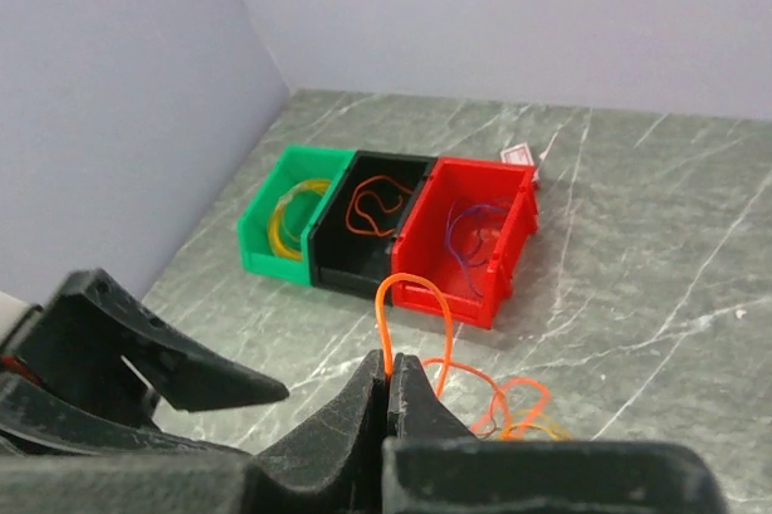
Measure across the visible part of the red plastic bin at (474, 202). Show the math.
Physical span ≈ 13.0 cm
Edges: (414, 205), (520, 255)
Span in pixels = √((520 − 414)² + (255 − 205)²) = 117 px
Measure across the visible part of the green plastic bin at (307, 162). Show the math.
Physical span ≈ 18.7 cm
Edges: (266, 276), (311, 146)
Span in pixels = √((311 − 266)² + (276 − 146)²) = 138 px
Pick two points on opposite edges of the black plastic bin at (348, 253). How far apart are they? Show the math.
Physical span ≈ 18.4 cm
Edges: (334, 289), (390, 154)
Span in pixels = √((390 − 334)² + (289 − 154)²) = 146 px
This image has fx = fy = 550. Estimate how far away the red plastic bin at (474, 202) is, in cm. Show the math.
Depth = focal length × physical span / span in pixels = 550 × 13.0 / 117 = 61.1 cm
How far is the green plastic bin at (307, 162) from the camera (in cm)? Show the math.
Depth = focal length × physical span / span in pixels = 550 × 18.7 / 138 = 74.5 cm
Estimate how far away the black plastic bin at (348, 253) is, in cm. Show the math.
Depth = focal length × physical span / span in pixels = 550 × 18.4 / 146 = 69.3 cm
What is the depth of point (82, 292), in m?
0.265
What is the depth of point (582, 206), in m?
0.639
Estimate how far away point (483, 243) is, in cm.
65.7
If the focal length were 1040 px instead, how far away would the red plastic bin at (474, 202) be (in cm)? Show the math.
Depth = focal length × physical span / span in pixels = 1040 × 13.0 / 117 = 115.6 cm
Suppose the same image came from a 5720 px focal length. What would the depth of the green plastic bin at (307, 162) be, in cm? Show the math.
Depth = focal length × physical span / span in pixels = 5720 × 18.7 / 138 = 775.1 cm
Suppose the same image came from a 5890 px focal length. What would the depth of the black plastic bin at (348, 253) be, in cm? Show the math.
Depth = focal length × physical span / span in pixels = 5890 × 18.4 / 146 = 742.3 cm
